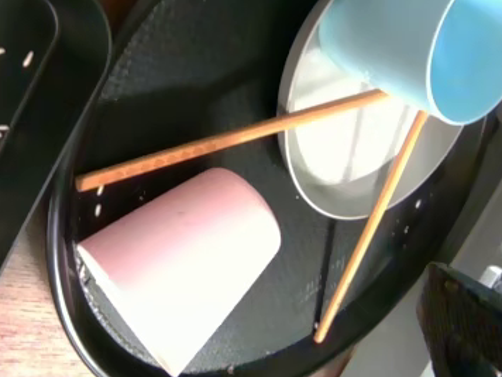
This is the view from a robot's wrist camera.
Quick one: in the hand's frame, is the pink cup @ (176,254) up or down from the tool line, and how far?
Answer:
7 centimetres down
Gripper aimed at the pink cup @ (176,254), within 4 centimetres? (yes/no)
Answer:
no
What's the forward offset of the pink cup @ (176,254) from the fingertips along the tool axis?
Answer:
about 9 centimetres
